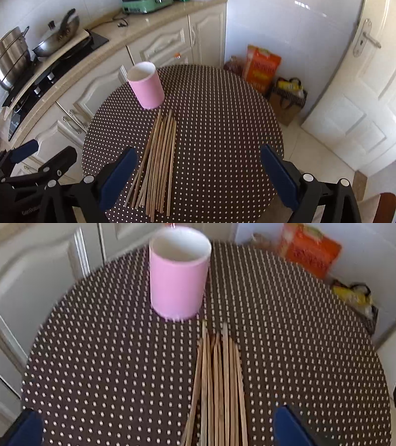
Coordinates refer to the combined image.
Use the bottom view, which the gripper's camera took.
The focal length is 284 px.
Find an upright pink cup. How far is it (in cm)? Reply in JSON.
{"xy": [179, 278], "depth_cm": 41.4}
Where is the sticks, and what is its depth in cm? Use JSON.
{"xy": [217, 426], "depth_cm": 37.0}
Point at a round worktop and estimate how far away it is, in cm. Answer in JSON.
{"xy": [108, 389], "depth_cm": 40.4}
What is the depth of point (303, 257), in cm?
117.1
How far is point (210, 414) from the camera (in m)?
0.38
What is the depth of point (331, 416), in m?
0.38
